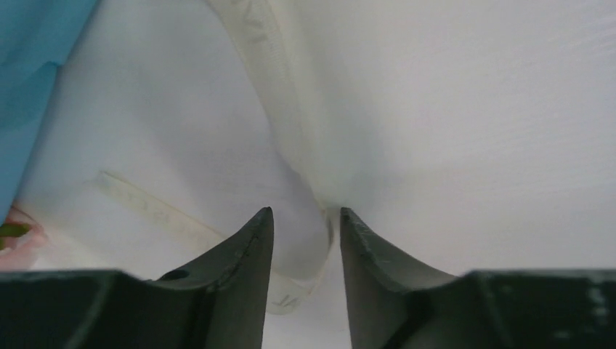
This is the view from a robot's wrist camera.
**Question:** Work out how far pixel (x=60, y=265) is from the camera's viewpoint.
**Answer:** 11.4 inches

**Question:** Could you estimate how far pixel (x=78, y=18) is from the camera?
**Answer:** 4.9 inches

**Question:** closer to camera: pixel (x=484, y=32) or pixel (x=67, y=282)?
**Answer:** pixel (x=67, y=282)

**Question:** From pixel (x=60, y=265), how far is pixel (x=465, y=214)?
**Answer:** 13.6 inches

**Question:** camera to pixel (x=232, y=259) distance pls
**Answer:** 3.3 inches

**Question:** Where along the depth axis is pixel (x=465, y=214), counting from the camera?
**Answer:** 5.3 inches

**Question:** How far away from the viewer does pixel (x=159, y=49) sit?
**Answer:** 5.0 inches

